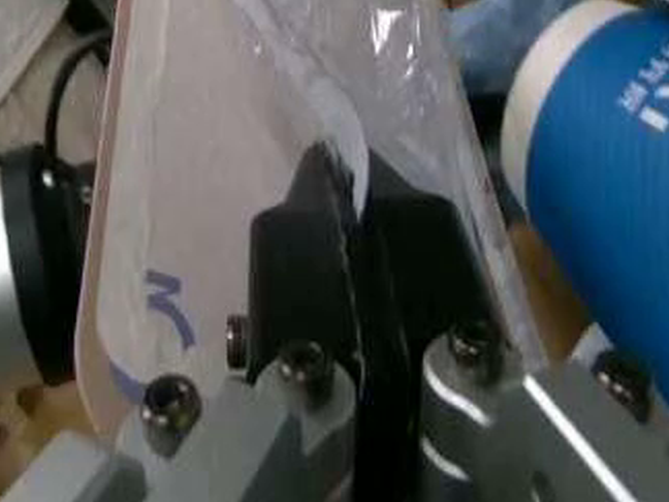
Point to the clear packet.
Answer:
(275, 50)

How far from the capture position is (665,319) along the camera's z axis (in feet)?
0.488

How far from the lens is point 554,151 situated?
17.9 centimetres

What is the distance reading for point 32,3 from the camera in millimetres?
1207

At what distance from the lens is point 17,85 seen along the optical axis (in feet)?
4.017
